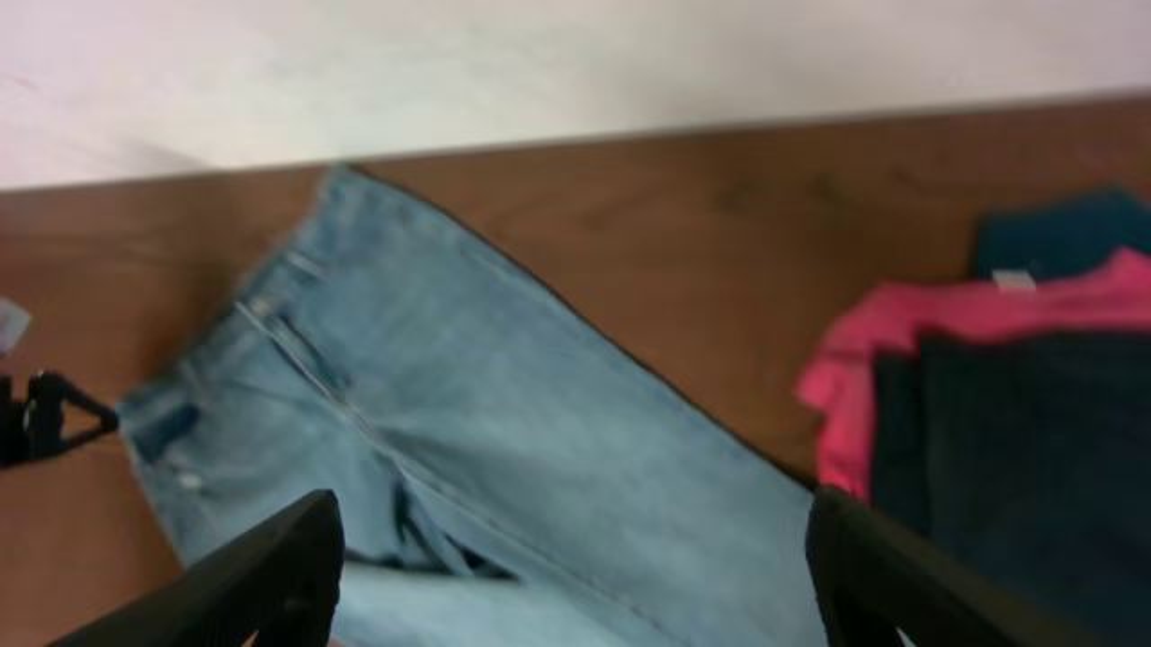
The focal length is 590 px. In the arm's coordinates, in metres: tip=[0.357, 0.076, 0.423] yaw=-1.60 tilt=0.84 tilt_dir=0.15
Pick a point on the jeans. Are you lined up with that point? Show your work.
Jeans: at (569, 520)
Where the gripper would land if it went straight down: (671, 555)
Error right in the picture ≈ -0.088 m
Error up in the picture ≈ 0.029 m
Picture right, in the arm's axes = (cos(yaw), sin(yaw)) = (cos(-1.60), sin(-1.60)) = (-0.029, -1.000)
Picture up, in the arm's axes = (-sin(yaw), cos(yaw)) = (1.000, -0.029)
Move = error right × picture right + error up × picture up = -0.088 × (-0.029, -1.000) + 0.029 × (1.000, -0.029) = (0.032, 0.087) m
Target = tip + move = (0.357, 0.076) + (0.032, 0.087) = (0.389, 0.163) m
Distance to move = √(0.032² + 0.087²) = 0.093 m
Lined up (within 0.02 m)? 0.093 ≥ 0.02, so no
